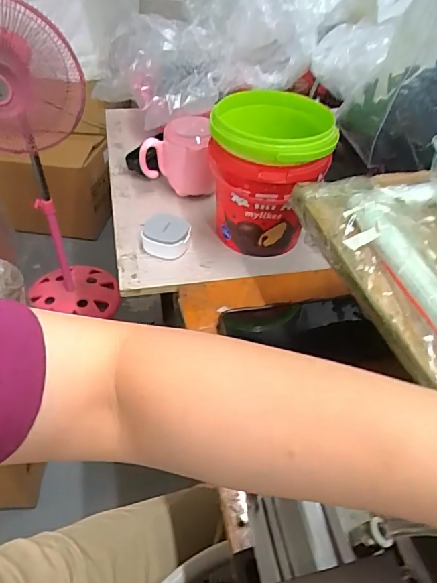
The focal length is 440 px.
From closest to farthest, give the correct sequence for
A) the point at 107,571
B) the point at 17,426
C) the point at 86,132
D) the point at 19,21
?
the point at 17,426, the point at 107,571, the point at 19,21, the point at 86,132

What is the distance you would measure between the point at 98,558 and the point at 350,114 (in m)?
0.531

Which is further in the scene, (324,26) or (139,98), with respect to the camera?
(324,26)

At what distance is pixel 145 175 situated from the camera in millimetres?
628

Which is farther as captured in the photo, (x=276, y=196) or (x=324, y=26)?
(x=324, y=26)

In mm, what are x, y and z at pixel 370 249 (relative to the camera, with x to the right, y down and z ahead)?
(114, -31, 327)

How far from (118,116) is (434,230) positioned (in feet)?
2.169

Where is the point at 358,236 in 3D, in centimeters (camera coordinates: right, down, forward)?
(10.8, -4.2, 33.7)

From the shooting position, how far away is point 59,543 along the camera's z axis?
0.448 metres

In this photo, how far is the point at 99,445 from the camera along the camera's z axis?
21.0cm

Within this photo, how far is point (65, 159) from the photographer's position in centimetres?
145.5

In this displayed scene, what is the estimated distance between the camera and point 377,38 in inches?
23.47

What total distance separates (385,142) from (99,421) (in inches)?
16.19

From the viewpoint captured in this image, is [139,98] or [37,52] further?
[37,52]

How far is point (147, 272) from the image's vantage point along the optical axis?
50.9cm

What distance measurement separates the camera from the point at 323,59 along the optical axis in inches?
26.11

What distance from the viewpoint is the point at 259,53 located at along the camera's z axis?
0.706 metres

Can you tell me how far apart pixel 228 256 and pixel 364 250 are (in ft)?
0.757

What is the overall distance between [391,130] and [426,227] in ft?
0.523

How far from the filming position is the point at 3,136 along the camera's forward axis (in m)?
1.003

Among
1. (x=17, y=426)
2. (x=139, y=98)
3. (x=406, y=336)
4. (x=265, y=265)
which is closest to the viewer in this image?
(x=17, y=426)

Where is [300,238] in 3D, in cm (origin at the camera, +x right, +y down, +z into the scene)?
(10.5, -6.7, 55.9)

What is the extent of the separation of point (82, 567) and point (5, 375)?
348mm
